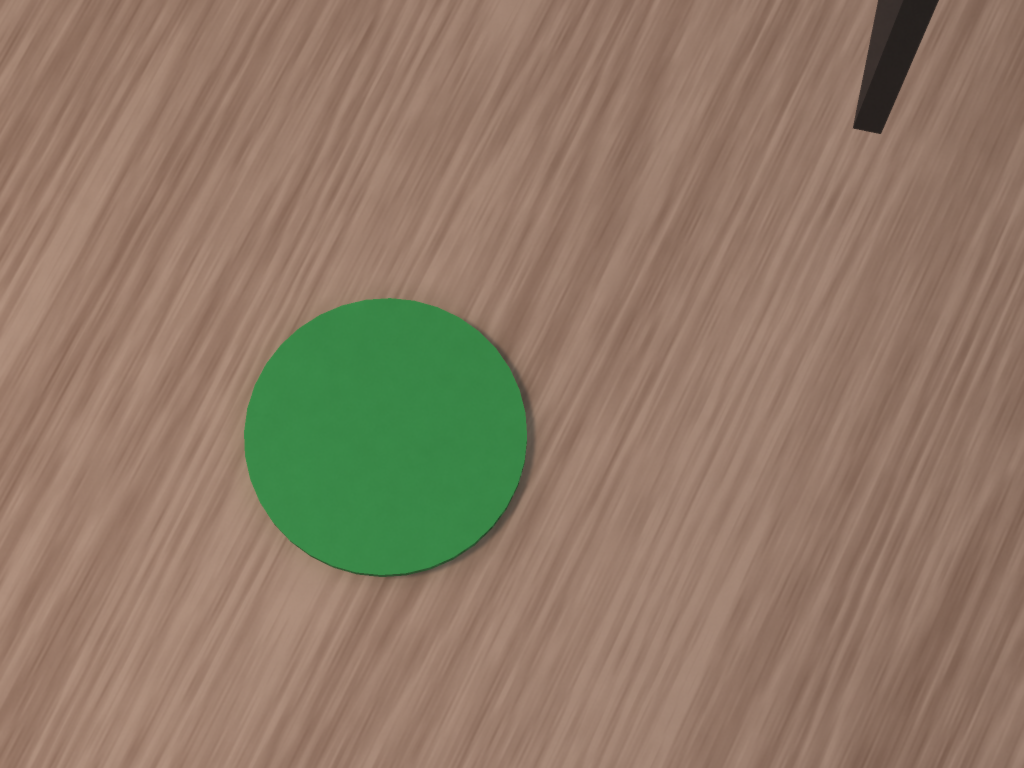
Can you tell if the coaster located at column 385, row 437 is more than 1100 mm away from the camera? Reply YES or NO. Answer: NO.
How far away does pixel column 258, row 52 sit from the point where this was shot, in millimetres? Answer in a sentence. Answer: The camera is separated from pixel column 258, row 52 by 755 mm.
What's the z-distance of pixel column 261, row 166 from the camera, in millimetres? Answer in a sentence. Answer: Pixel column 261, row 166 is at a depth of 746 mm.
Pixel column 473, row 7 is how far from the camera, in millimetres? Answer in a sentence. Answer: The distance from the camera to pixel column 473, row 7 comes out to 758 mm.
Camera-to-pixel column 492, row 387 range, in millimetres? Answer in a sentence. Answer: Pixel column 492, row 387 is at a depth of 724 mm.
